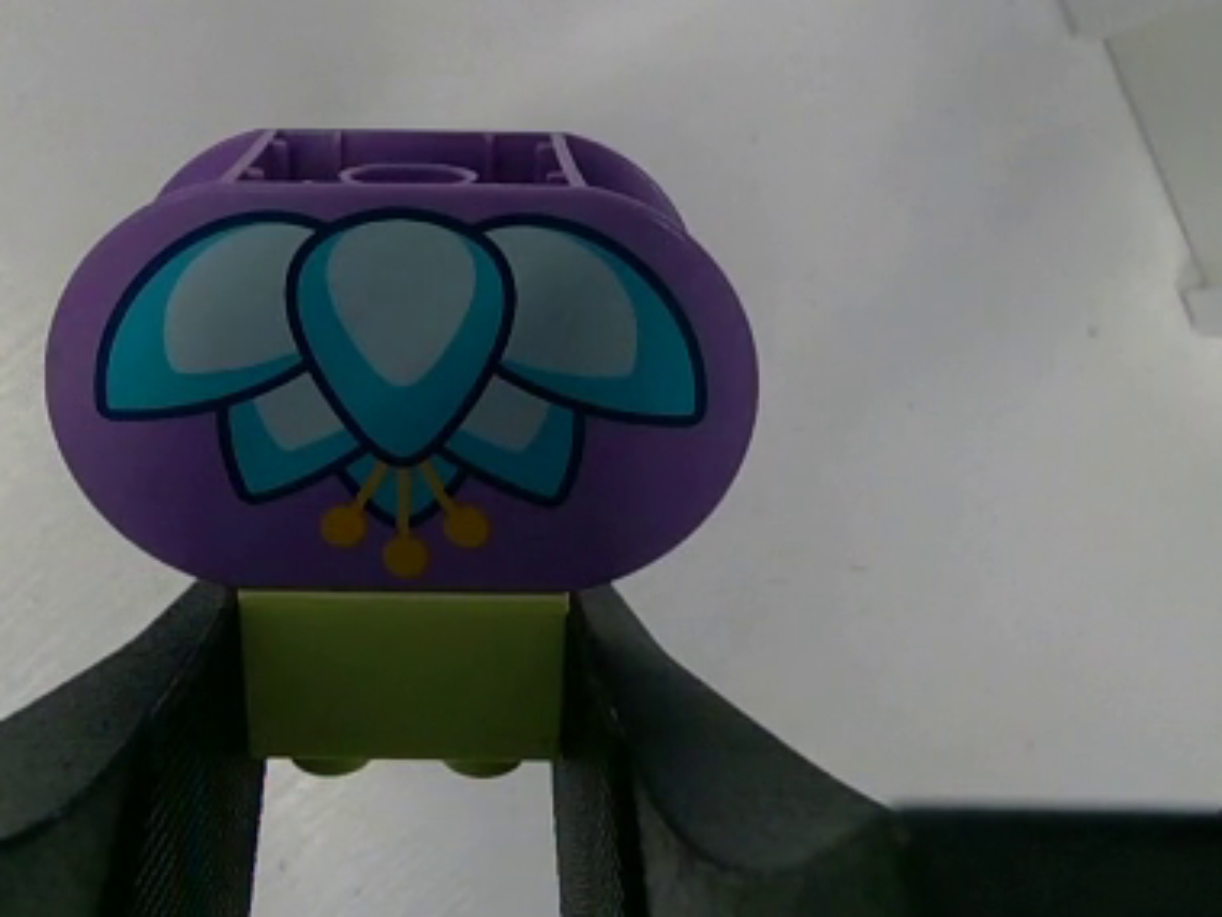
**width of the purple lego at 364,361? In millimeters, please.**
63

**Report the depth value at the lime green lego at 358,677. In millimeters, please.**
124

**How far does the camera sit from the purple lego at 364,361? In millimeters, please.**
112

